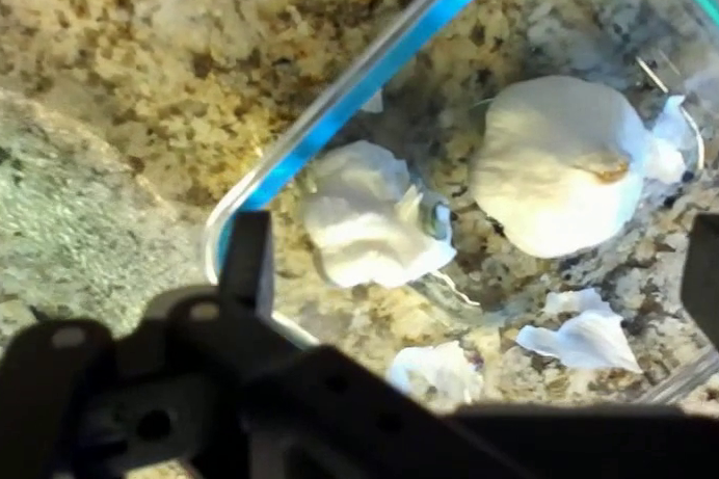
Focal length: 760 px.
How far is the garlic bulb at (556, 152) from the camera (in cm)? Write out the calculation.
Real size ≈ 5.9 cm
Endpoints: (501, 92), (622, 226)
Size in the image = √((622 - 501)² + (226 - 92)²) = 181 px
Distance from the camera = focal length · real size / size in the image = 760 · 5.9 / 181 = 24.8 cm
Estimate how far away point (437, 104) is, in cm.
27.4
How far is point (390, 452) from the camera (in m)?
0.080
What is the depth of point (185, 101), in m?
0.267
